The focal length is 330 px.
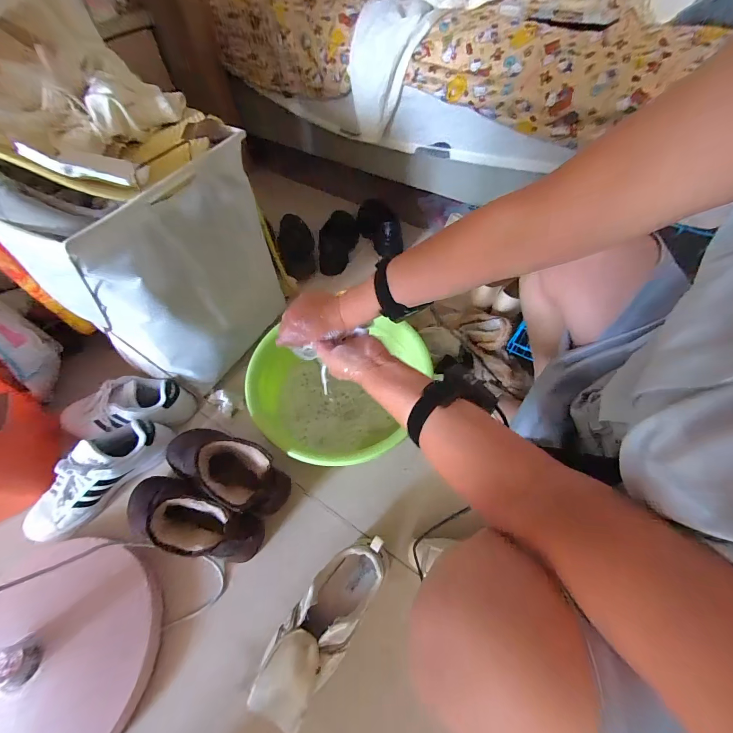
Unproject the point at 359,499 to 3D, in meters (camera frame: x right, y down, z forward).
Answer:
(-0.013, 0.258, 0.640)

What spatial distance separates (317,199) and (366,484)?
1.11m

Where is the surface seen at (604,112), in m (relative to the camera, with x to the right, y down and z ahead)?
(0.460, -0.491, 0.636)

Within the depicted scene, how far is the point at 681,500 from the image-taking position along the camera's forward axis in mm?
173

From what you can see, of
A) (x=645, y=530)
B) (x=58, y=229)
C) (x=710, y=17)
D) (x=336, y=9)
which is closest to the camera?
(x=645, y=530)

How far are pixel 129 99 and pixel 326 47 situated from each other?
582 mm

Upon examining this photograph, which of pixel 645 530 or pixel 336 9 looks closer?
pixel 645 530

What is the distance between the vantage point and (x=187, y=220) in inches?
21.76

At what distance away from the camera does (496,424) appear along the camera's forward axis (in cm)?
33.8

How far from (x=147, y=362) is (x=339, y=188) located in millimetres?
934

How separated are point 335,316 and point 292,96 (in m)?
0.96

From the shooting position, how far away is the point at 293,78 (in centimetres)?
96.6

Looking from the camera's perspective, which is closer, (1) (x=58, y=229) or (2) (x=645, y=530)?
(2) (x=645, y=530)

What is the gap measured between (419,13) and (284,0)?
1.401 ft

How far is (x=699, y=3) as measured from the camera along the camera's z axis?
0.60 metres

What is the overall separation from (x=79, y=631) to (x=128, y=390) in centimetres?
41.8

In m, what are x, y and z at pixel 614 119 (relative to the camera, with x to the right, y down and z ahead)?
(0.482, -0.481, 0.641)

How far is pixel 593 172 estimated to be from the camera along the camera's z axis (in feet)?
0.82

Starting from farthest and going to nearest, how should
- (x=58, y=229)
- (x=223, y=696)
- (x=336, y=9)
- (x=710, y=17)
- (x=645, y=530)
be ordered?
(x=336, y=9), (x=710, y=17), (x=223, y=696), (x=58, y=229), (x=645, y=530)

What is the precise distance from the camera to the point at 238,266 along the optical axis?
68.5 cm

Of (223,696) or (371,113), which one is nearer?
(223,696)

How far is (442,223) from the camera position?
1.11 m

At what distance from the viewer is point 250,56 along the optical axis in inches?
39.52
